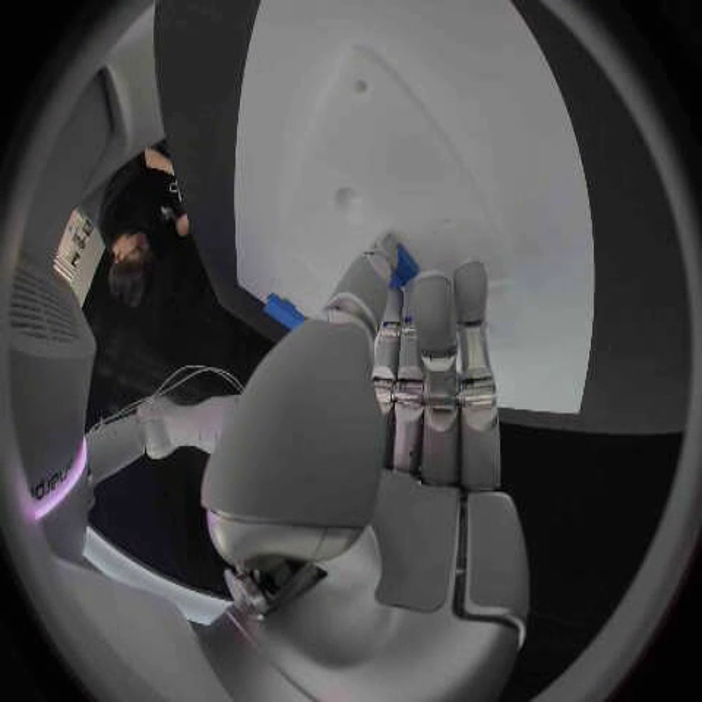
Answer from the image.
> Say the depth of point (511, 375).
17.3 centimeters
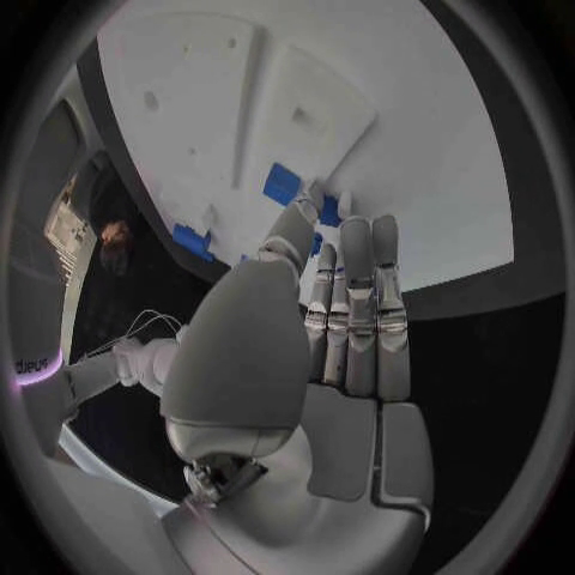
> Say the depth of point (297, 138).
7.9 centimeters
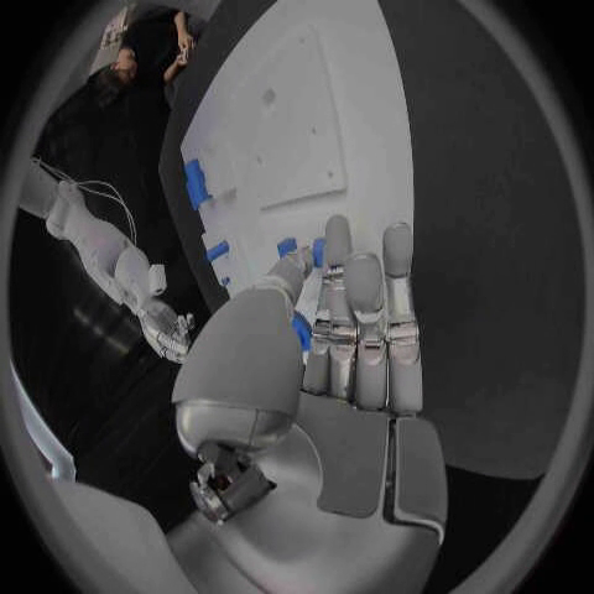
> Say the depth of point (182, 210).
42.1 centimeters
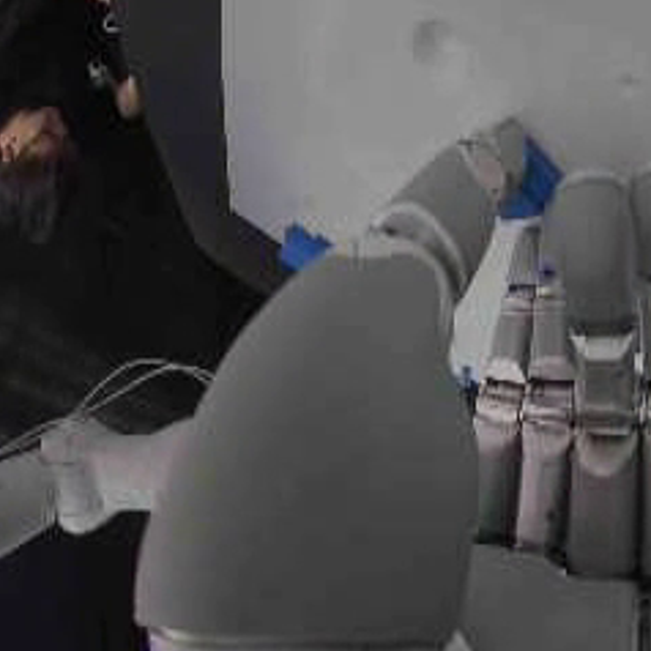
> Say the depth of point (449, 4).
8.1 centimeters
